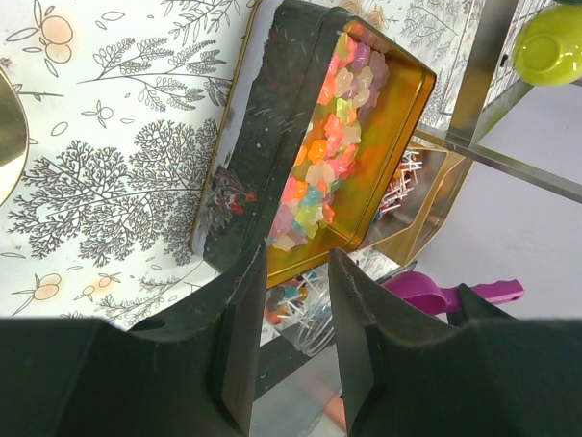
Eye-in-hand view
Does the magenta scoop at <414, 287> sit on the left-hand side of the gripper in this picture? -> no
how far forward must the claw go to be level with the magenta scoop at <414, 287>
Measure in inches. Leave out the unit. -> 4.4
